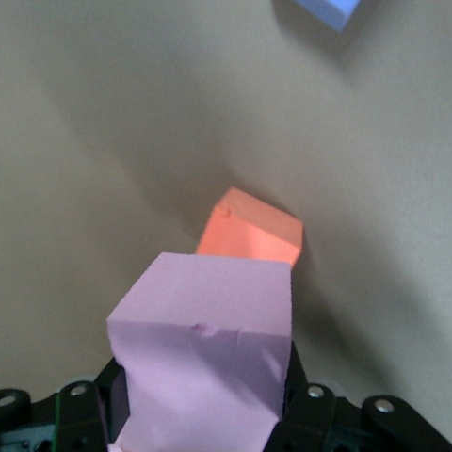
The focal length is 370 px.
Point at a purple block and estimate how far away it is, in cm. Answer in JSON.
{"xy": [199, 330], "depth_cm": 11.8}
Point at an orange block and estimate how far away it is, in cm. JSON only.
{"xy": [245, 228], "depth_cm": 23.8}
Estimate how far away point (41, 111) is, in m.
0.30
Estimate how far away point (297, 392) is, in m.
0.12
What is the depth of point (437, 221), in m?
0.27
